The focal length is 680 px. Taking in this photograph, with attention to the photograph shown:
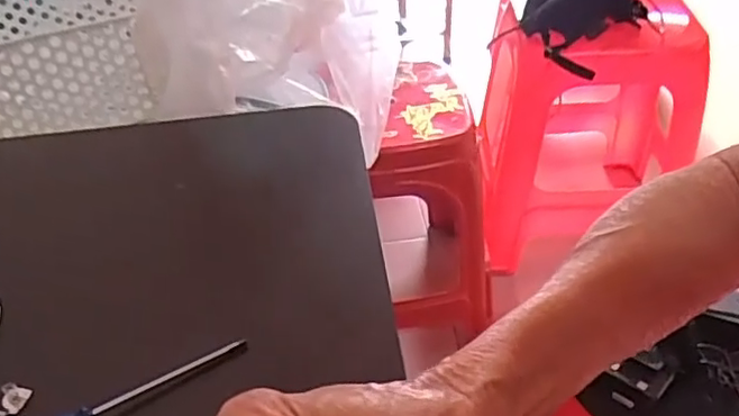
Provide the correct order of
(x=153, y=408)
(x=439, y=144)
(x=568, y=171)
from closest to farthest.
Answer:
1. (x=153, y=408)
2. (x=439, y=144)
3. (x=568, y=171)

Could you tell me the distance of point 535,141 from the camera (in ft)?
4.035

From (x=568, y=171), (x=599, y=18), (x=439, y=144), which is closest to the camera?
(x=439, y=144)

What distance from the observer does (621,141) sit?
1.665 meters

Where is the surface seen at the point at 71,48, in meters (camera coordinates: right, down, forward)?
(-0.259, -0.137, 0.609)

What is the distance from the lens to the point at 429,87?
1154 mm

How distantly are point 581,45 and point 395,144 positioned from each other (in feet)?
1.184

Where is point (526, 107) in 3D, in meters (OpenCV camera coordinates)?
(0.269, -0.170, 1.182)

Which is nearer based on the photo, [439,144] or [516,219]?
[439,144]

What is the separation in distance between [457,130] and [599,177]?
0.870 m

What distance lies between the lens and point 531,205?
4.301ft

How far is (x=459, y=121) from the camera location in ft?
3.464

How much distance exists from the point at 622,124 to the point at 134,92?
4.161 feet

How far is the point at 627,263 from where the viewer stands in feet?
0.983

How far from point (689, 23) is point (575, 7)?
0.651 ft

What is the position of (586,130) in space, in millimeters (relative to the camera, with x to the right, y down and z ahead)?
(516, -179, 1628)

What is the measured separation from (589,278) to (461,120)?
79.0cm

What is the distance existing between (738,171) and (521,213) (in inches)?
39.82

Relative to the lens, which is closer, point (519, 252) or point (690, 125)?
point (690, 125)

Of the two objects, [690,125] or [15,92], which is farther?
[690,125]

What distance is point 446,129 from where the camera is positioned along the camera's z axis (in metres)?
1.045

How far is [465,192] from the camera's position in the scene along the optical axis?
112.1 centimetres

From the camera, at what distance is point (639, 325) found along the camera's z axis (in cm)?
31.1
